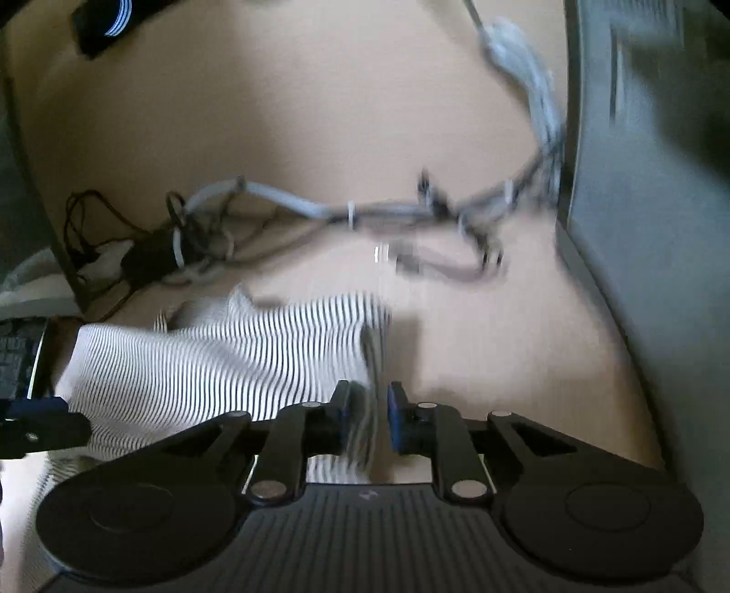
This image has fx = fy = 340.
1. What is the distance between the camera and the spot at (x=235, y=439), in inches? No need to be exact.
~3 in
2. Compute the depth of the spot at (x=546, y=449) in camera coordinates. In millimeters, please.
~70 mm
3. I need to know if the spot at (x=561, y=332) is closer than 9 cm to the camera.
no
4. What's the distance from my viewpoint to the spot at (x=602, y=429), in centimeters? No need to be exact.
~16 cm
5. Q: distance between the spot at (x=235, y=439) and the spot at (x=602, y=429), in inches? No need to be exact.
~8 in
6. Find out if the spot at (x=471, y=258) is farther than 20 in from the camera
no
